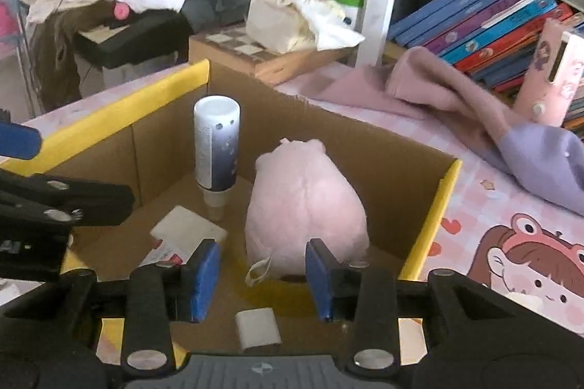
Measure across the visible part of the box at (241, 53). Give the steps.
Real size ≈ 20.9 cm
Opposite edges: (189, 43), (317, 68)
Size in the image = √((317 − 189)² + (68 − 43)²) = 130 px
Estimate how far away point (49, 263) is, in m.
0.103
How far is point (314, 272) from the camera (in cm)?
11.3
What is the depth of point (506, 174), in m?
0.439
